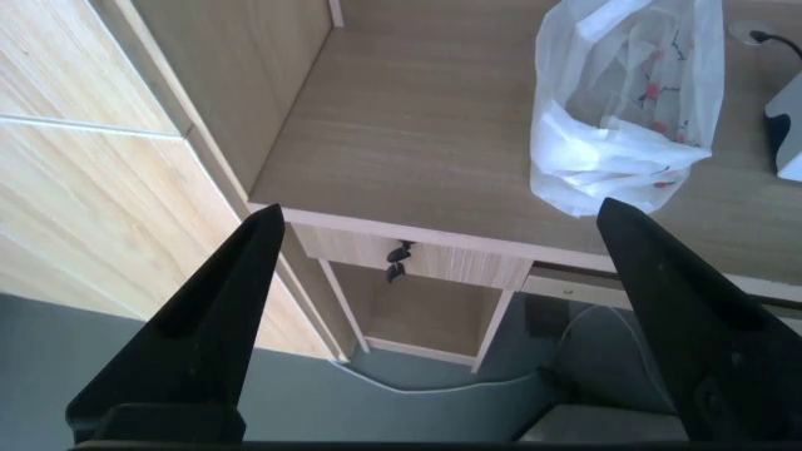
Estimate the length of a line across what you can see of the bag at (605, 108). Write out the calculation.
True size ≈ 18.6 cm
Edge pixels: (534, 108), (719, 108)
Size in the image = 719 − 534 = 185 px
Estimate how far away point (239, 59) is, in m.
0.41
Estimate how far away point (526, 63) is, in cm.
57.0
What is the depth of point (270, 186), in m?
0.47
